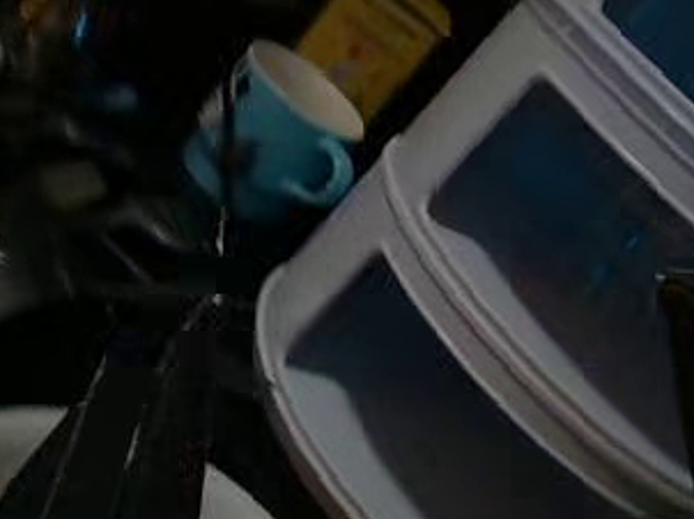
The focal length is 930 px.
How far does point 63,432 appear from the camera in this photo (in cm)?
10.4

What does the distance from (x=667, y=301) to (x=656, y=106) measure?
0.793ft

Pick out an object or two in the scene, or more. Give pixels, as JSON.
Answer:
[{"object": "white-and-blue container", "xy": [639, 207]}]

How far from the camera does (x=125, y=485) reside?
0.255ft

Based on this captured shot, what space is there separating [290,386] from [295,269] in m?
0.053

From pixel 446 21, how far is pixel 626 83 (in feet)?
0.788

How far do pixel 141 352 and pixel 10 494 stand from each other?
0.058 feet

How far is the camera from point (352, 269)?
16.33 inches

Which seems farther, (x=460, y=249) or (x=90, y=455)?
(x=460, y=249)

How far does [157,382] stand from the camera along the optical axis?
0.286ft

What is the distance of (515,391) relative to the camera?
1.240 ft

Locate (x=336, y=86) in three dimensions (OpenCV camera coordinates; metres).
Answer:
(-0.006, -0.109, 0.575)

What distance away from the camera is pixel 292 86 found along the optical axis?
564 mm

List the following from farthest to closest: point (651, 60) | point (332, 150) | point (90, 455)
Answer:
point (332, 150)
point (651, 60)
point (90, 455)

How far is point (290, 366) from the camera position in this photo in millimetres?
433

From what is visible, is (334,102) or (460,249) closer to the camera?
(460,249)

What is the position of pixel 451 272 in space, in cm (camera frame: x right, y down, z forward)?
(4.3, 0.5, 38.7)

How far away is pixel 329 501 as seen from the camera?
42.1 cm
